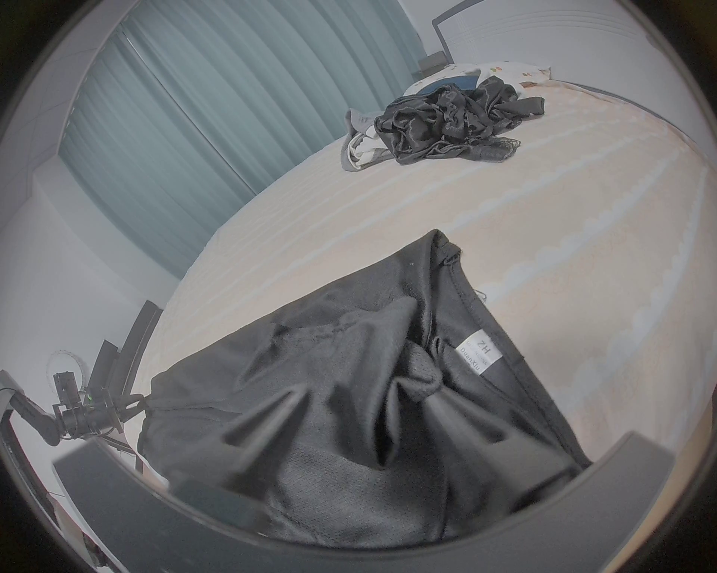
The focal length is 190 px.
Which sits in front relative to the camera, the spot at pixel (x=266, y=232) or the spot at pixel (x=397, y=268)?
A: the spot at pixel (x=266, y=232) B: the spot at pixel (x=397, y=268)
B: the spot at pixel (x=397, y=268)
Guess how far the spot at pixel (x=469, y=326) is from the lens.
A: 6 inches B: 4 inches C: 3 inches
B: 4 inches
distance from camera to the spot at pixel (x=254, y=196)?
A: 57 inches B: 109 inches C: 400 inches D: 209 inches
A: 57 inches
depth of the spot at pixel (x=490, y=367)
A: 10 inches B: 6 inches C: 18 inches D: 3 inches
D: 3 inches
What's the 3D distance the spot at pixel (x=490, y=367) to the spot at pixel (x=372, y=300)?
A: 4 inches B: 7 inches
A: 4 inches
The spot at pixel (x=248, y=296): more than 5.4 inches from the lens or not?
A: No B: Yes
B: Yes
